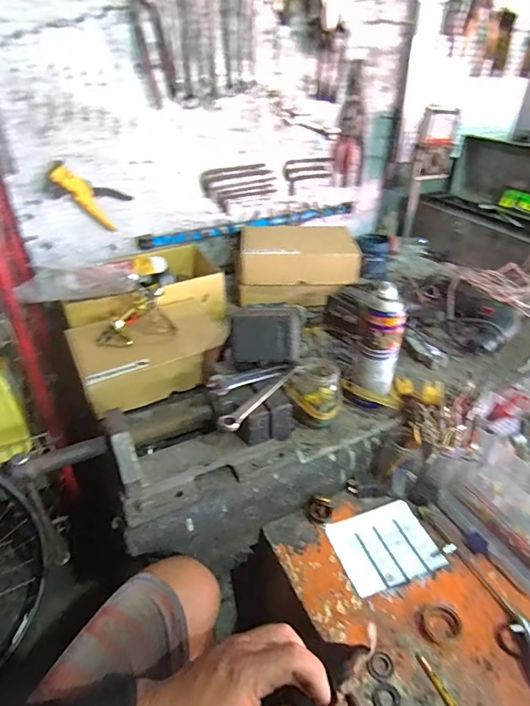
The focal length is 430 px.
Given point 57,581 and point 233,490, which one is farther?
point 57,581

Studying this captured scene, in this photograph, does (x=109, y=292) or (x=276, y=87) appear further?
(x=276, y=87)

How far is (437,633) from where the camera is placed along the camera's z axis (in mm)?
511

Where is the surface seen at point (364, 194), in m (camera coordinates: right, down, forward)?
(0.297, -0.474, 1.262)

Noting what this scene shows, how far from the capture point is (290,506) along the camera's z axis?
656 millimetres

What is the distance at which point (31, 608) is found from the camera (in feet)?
2.98

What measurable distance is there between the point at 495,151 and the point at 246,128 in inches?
32.23

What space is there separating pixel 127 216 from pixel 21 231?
219 mm

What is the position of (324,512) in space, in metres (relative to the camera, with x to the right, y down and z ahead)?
(0.091, 0.244, 0.651)

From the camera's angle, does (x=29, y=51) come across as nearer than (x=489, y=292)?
Yes

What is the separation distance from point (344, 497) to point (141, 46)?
0.93 metres

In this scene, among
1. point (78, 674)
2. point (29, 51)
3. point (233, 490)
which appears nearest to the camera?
point (78, 674)

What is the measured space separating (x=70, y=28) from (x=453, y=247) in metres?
1.08

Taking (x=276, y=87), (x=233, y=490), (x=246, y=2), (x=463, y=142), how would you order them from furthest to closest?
(x=463, y=142), (x=276, y=87), (x=246, y=2), (x=233, y=490)

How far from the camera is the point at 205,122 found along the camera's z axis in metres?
0.97

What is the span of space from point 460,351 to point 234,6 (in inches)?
33.74

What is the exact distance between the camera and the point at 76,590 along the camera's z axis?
3.413 feet

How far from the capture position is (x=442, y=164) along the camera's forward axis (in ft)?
3.99

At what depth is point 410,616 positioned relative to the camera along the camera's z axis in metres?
0.54

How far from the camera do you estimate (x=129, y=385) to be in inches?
28.05

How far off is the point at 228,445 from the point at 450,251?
994mm

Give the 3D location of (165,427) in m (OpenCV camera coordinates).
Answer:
(-0.145, 0.109, 0.626)

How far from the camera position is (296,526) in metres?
0.65
